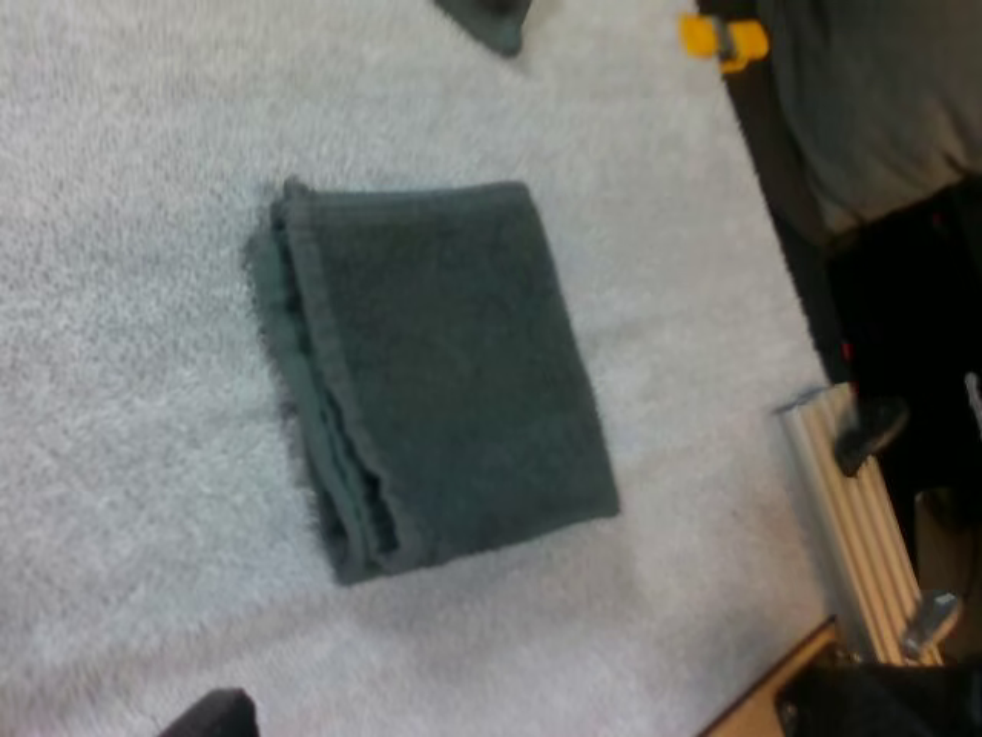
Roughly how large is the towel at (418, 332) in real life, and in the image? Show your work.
Actual size: about 12.9 cm
Opposite edges: (379, 194), (481, 550)
Size in the image = sqrt((481 - 379)^2 + (550 - 194)^2) = 370 px
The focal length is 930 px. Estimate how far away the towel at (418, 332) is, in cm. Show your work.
Distance = focal length * actual size / size in the image = 930 * 12.9 / 370 = 32.4 cm
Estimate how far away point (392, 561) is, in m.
0.300
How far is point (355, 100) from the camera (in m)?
0.322
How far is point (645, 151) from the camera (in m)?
0.449
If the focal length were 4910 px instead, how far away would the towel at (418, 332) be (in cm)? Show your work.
Distance = focal length * actual size / size in the image = 4910 * 12.9 / 370 = 171.2 cm
